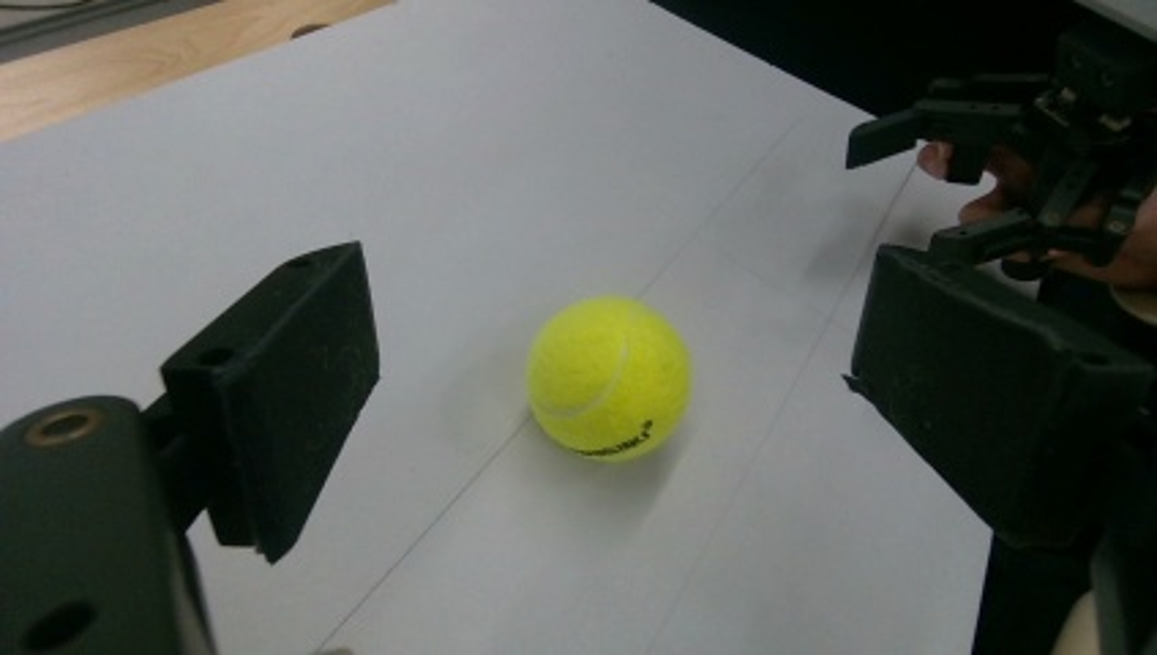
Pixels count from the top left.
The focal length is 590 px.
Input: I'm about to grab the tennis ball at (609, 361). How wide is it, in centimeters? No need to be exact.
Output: Something like 6 centimeters.
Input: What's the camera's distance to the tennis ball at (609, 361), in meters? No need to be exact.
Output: 0.22 meters from the camera.
